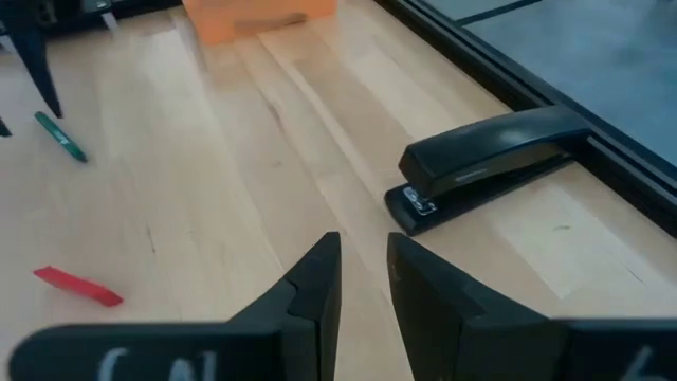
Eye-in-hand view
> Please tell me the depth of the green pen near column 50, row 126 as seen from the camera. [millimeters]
299 mm
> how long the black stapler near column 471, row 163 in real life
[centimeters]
15.4 cm
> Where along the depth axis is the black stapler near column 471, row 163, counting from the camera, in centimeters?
20.5 cm
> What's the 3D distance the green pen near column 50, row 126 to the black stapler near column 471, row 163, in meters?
0.349 m
